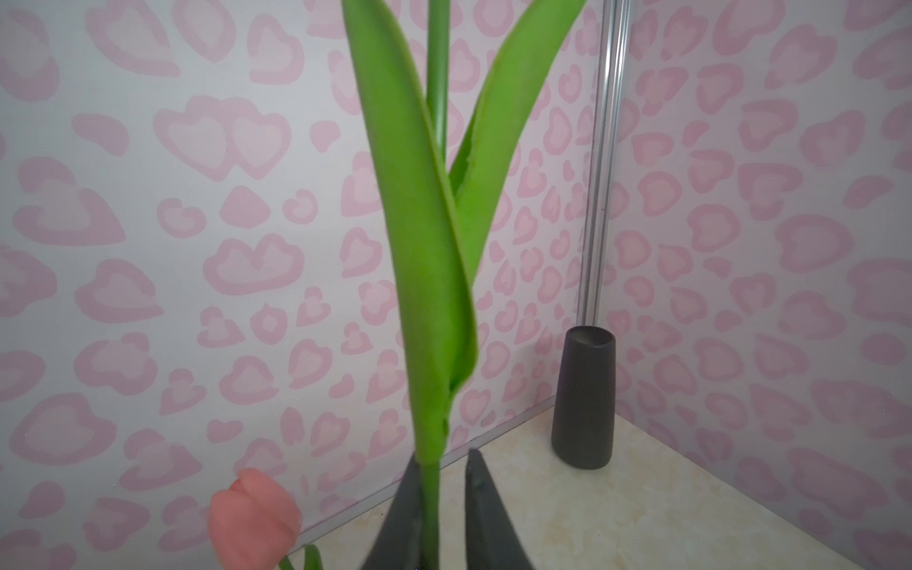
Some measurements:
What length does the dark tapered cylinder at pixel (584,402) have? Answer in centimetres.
approximately 22.1 centimetres
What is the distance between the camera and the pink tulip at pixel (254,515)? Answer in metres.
approximately 0.159 metres
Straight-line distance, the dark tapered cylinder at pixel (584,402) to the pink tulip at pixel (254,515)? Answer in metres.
approximately 0.469 metres
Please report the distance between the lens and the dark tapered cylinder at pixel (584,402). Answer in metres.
approximately 0.500 metres
